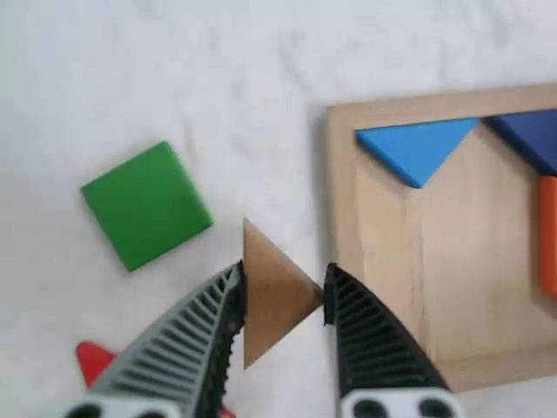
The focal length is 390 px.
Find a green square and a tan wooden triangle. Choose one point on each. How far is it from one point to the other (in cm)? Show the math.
Green square: pixel (146, 204), depth ≈ 14.4 cm
Tan wooden triangle: pixel (269, 300), depth ≈ 11.2 cm
Gap across the image ≈ 5.4 cm
Depth gap = 14.4 − 11.2 = 3.2 cm
Distance = √(gap across the image² + depth gap²) = √(5.4² + 3.2²) = 6.3 cm
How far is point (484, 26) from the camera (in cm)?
15.3
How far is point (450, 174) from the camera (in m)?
0.158
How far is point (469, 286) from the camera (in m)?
0.163
